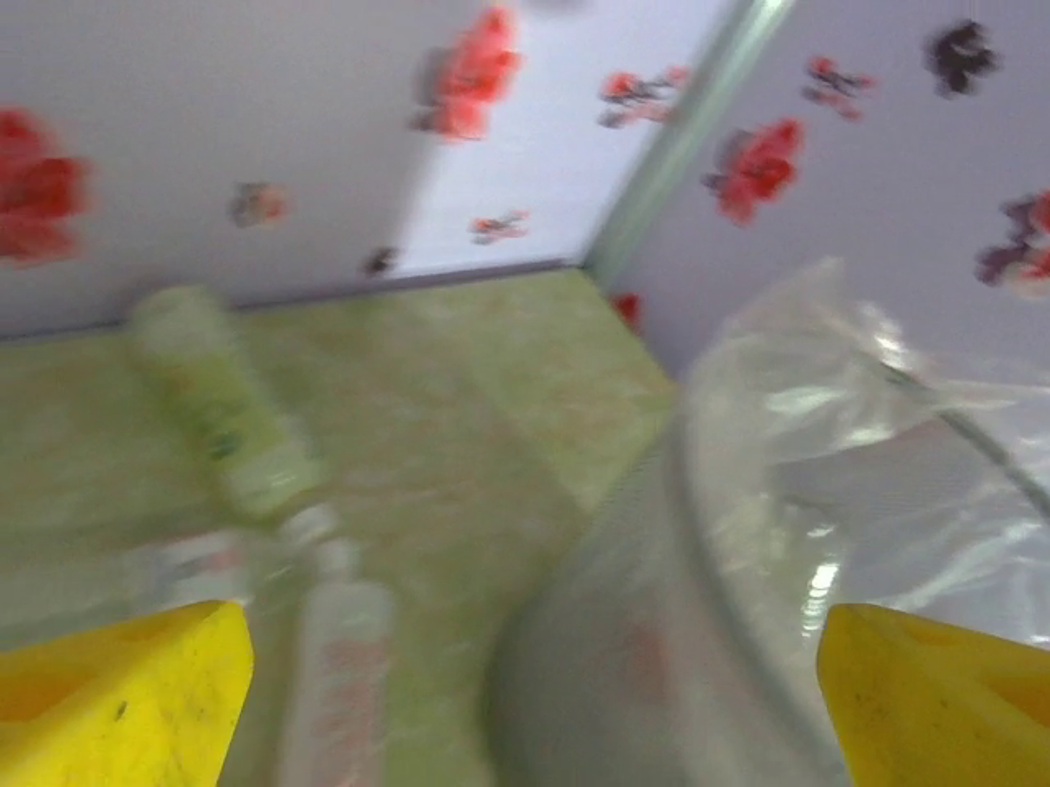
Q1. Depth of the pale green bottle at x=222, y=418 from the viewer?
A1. 43.5 cm, roughly.

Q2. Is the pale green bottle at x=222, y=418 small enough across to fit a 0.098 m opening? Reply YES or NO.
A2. YES

